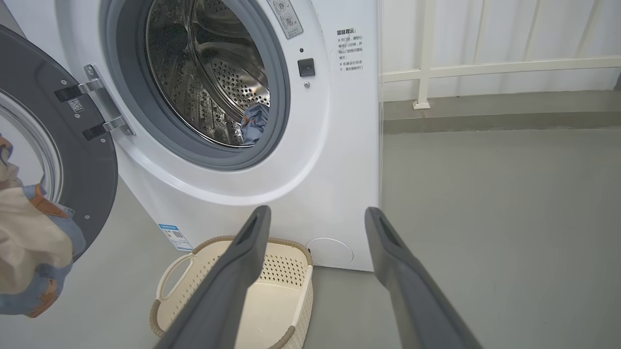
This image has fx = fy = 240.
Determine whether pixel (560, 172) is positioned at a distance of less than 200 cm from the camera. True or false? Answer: true
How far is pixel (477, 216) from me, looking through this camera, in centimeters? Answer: about 60.9 cm
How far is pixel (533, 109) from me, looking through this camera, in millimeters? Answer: about 898 mm
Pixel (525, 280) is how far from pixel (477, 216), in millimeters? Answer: about 187 mm
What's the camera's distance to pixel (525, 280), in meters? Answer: about 0.452 m
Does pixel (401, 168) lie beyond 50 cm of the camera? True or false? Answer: true
